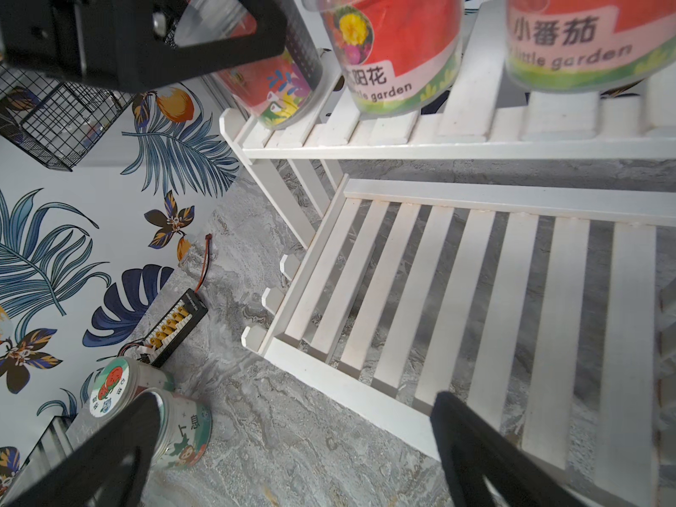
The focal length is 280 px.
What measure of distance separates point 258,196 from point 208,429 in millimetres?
423

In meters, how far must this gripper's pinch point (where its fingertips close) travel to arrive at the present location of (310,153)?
0.13

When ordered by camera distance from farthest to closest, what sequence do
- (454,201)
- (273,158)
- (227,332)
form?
(227,332) > (454,201) > (273,158)

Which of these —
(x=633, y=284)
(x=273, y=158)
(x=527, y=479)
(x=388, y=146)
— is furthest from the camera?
(x=633, y=284)

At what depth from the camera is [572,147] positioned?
114 mm

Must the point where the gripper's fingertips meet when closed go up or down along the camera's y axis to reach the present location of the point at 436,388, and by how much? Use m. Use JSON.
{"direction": "down", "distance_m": 0.040}

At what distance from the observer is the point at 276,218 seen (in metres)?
0.56

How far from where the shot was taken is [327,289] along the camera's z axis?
29.7cm

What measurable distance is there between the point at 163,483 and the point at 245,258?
33.8 centimetres

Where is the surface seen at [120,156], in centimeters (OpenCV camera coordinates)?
(-43.4, -18.0, 50.6)

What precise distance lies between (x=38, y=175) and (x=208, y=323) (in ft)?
1.22

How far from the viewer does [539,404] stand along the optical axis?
0.20 metres

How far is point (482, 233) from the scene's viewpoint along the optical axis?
0.27 metres

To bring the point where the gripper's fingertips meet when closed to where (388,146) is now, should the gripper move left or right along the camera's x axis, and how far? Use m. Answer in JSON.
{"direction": "right", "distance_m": 0.037}

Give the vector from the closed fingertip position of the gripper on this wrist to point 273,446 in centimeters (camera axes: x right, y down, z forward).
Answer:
(-6.9, 17.6, 25.6)

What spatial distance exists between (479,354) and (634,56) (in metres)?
0.17

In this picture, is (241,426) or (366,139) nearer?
(366,139)

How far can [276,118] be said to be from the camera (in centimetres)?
17.9

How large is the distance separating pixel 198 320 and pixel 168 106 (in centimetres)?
42.9

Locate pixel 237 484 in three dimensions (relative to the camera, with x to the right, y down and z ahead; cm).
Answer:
(-12.6, 26.7, 34.2)

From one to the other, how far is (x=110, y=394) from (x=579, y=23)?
543mm

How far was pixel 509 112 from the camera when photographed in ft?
0.42

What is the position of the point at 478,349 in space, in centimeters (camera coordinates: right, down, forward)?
(10.6, 6.9, 24.0)

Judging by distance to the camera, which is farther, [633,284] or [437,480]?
[437,480]

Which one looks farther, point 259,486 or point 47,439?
point 47,439

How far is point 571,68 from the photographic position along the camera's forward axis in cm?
11.1

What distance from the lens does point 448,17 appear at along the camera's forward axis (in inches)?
4.80
